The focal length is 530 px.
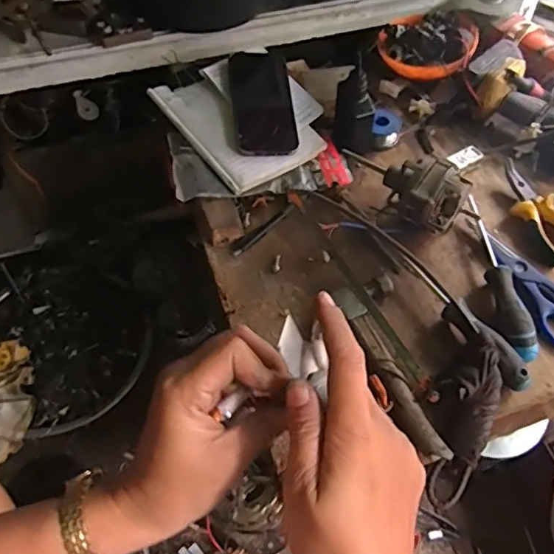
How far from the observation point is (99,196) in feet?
3.285

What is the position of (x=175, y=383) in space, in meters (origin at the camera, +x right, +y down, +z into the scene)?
(-0.055, 0.058, 0.293)

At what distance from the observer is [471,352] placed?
1.743ft

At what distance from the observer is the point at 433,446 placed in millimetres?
498

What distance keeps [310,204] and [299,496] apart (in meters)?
0.476

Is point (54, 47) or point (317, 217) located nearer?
point (317, 217)

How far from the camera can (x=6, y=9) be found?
2.349 feet

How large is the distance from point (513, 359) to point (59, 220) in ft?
2.641

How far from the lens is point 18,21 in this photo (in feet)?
2.451

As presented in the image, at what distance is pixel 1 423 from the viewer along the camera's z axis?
2.607 feet

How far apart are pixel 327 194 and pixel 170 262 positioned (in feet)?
1.338

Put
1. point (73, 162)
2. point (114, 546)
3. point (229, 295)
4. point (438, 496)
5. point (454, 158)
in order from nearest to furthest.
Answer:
1. point (114, 546)
2. point (229, 295)
3. point (454, 158)
4. point (438, 496)
5. point (73, 162)

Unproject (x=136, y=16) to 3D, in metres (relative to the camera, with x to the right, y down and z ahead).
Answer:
(-0.202, -0.374, 0.763)

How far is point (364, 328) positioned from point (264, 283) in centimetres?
13.5

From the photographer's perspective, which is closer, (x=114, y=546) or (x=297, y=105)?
(x=114, y=546)

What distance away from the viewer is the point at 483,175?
0.714m

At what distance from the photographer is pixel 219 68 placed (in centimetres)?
73.6

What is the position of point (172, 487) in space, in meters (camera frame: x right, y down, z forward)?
(-0.056, 0.114, 0.293)

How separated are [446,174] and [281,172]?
0.208 m

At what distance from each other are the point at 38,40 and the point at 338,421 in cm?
70.1

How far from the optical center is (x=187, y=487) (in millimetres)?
292

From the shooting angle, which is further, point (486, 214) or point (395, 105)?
point (395, 105)

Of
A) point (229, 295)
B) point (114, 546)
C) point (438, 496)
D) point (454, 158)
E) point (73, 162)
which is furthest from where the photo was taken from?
point (73, 162)
